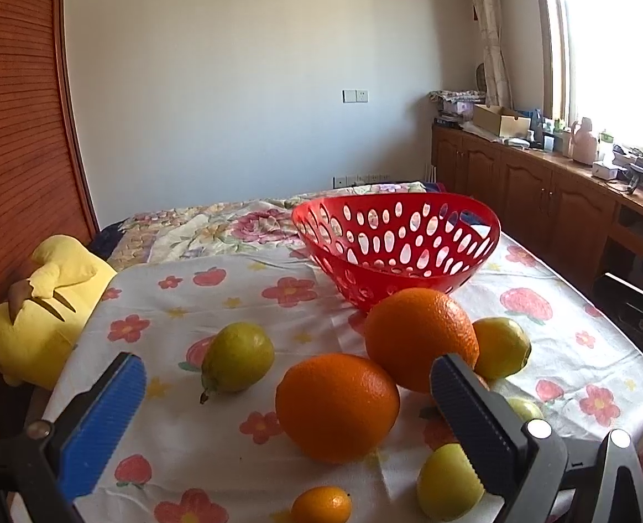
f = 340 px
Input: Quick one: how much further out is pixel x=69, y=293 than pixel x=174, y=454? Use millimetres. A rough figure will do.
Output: 334 mm
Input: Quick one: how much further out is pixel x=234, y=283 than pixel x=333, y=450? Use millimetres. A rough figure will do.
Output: 257 mm
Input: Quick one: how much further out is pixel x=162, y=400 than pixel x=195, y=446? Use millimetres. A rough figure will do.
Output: 40 mm
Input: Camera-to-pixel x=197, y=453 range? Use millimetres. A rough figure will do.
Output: 228 mm
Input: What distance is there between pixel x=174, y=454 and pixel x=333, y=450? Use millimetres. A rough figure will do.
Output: 133 mm
